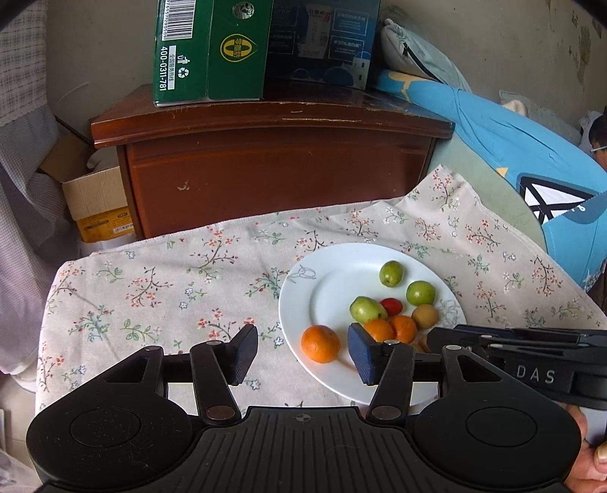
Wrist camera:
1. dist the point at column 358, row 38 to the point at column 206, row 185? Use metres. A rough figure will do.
0.41m
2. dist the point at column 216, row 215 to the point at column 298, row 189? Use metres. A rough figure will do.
0.11m
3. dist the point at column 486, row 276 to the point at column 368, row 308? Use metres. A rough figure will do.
0.23m
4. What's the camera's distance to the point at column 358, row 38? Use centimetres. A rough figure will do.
About 40cm from the camera.
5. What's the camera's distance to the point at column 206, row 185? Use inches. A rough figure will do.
Roughly 12in.
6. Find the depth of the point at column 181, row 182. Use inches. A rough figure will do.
Depth: 12in.
